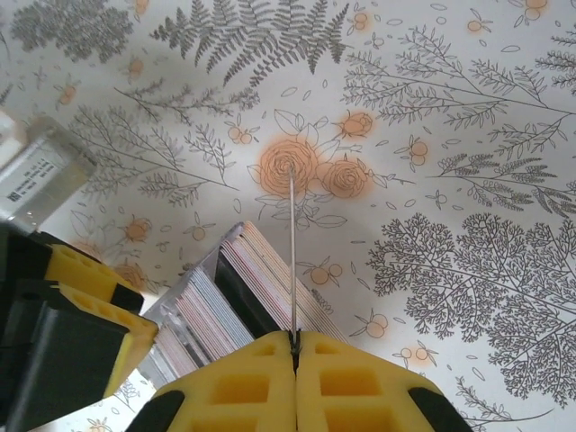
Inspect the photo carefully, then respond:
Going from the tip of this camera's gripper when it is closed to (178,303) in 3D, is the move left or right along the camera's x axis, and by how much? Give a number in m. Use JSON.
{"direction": "left", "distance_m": 0.057}

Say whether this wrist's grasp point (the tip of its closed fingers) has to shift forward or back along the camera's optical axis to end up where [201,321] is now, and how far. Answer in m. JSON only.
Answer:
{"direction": "forward", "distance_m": 0.076}

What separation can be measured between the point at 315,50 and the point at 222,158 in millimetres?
105

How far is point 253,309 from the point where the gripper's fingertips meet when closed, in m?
0.069

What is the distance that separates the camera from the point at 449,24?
24.5 cm

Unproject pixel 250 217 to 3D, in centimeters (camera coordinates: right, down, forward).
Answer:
(-2.8, 0.1, 24.4)

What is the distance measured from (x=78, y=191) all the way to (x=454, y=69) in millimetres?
290

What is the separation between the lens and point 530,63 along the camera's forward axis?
0.231 metres

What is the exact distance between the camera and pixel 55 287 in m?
0.154

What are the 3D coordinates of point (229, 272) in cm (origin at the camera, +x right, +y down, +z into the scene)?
(-2.8, 2.6, 16.3)

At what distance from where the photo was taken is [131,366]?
0.177m

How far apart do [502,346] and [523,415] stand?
0.038 m

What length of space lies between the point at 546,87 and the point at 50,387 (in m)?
0.321

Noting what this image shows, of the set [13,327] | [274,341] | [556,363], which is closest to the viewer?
[274,341]

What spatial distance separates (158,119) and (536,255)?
0.276 meters

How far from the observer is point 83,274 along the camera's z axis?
0.654ft

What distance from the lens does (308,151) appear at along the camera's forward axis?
24.6 cm

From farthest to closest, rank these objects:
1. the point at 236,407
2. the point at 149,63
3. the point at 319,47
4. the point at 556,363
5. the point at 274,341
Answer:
the point at 149,63 > the point at 319,47 > the point at 556,363 > the point at 274,341 > the point at 236,407

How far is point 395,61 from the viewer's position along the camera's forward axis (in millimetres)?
247

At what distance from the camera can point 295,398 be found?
61mm

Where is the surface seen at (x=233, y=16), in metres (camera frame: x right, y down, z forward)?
(-0.045, -0.157, 0.274)

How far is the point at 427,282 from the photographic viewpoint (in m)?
0.219

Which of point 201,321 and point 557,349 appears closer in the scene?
point 201,321

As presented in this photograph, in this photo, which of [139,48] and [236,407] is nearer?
[236,407]

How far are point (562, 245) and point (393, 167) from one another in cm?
11.1

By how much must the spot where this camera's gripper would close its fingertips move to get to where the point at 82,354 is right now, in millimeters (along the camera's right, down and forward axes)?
(-92, 25, 58)
